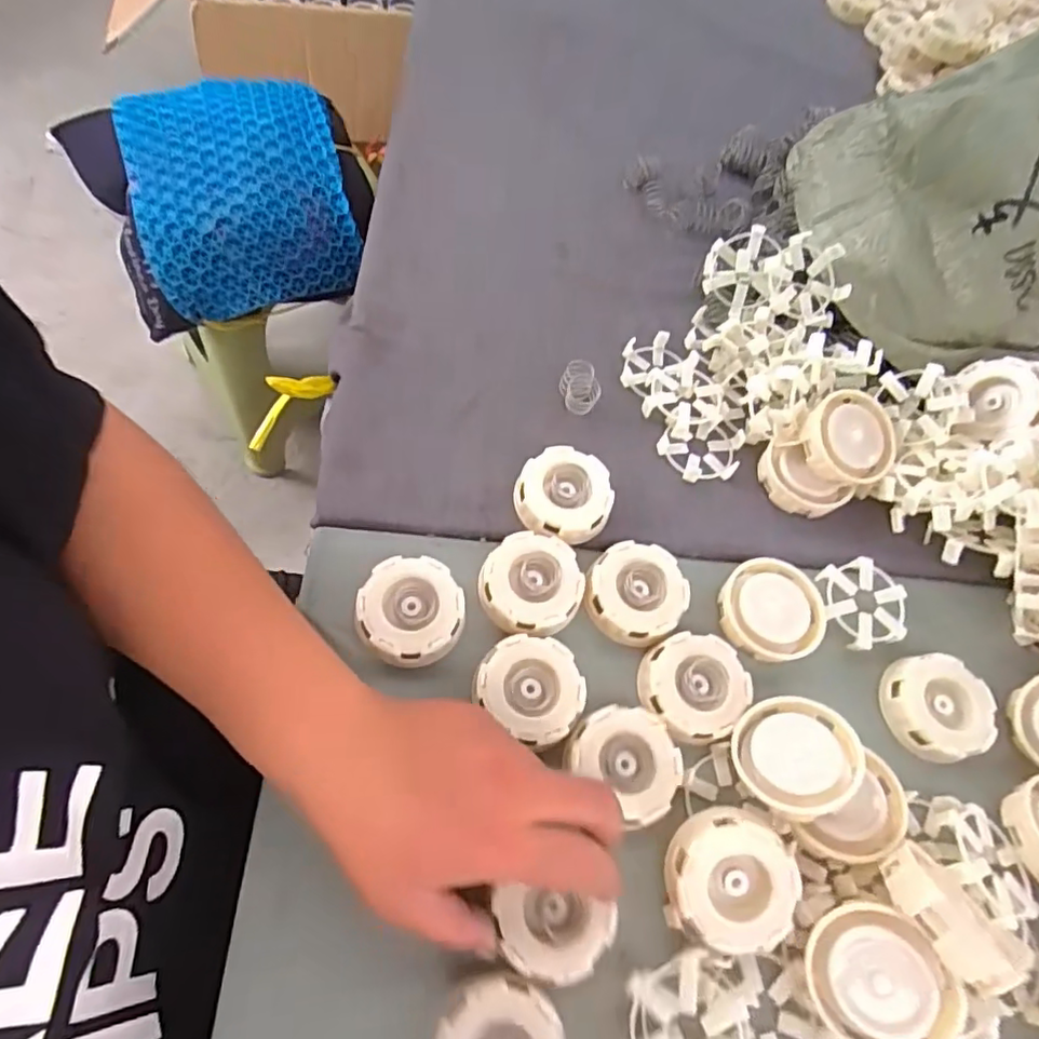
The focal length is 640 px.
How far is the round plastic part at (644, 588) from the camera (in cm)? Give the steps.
Edges: (633, 541), (634, 647)
Actual size ≈ 6.6 cm
Apparent size = sqrt((634 - 633)^2 + (647 - 541)^2) = 106 px
Distance = focal length * actual size / apparent size = 640 * 6.6 / 106 = 39.8 cm
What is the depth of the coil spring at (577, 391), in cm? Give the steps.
Edges: (581, 359), (581, 416)
Actual size ≈ 4.1 cm
Apparent size = 416 - 359 = 57 px
Distance = focal length * actual size / apparent size = 640 * 4.1 / 57 = 46.0 cm
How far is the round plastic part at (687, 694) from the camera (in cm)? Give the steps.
Edges: (636, 688), (753, 688)
Actual size ≈ 6.8 cm
Apparent size = 753 - 636 = 117 px
Distance = focal length * actual size / apparent size = 640 * 6.8 / 117 = 37.2 cm
